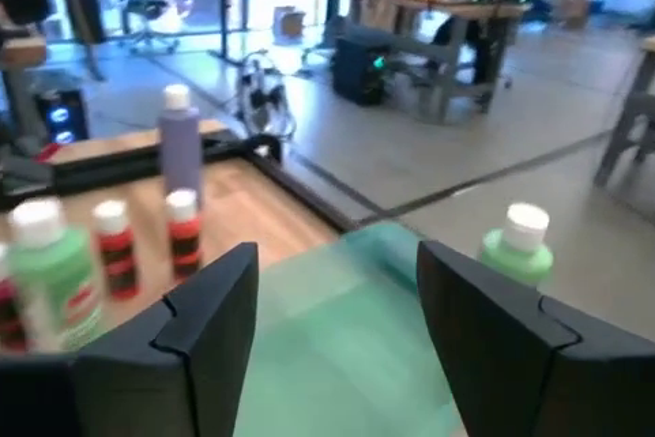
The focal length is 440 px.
- Side offset from my fingertips to the green bottle located at <515, 252>? [centimetres] Roughly is fine. Answer in a sentence.
- The lateral move that lines the hand up with the green bottle located at <515, 252> is 14 centimetres to the right.
- Is the gap between the fingertips and the translucent green tray located at <345, 376> smaller than 75 centimetres?
- yes
- Advance the TCP 30 centimetres along its approach direction: would it remain short of the green bottle located at <515, 252>?
- no
